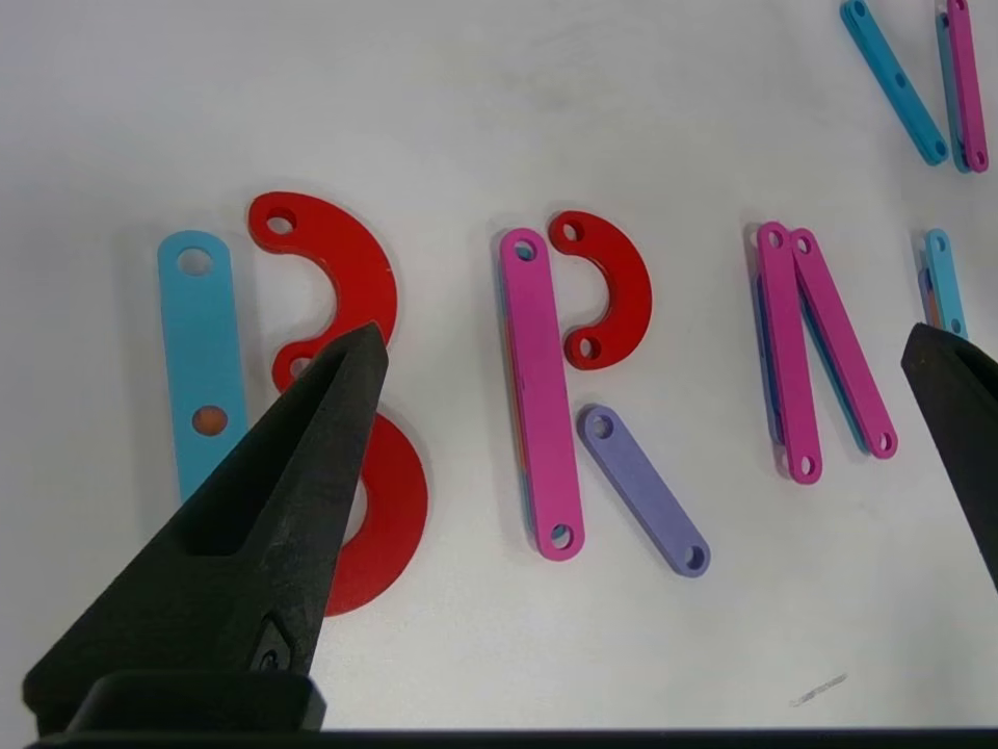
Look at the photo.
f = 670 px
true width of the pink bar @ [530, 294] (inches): 0.8
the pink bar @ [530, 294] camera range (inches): 10.5
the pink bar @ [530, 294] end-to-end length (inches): 5.2
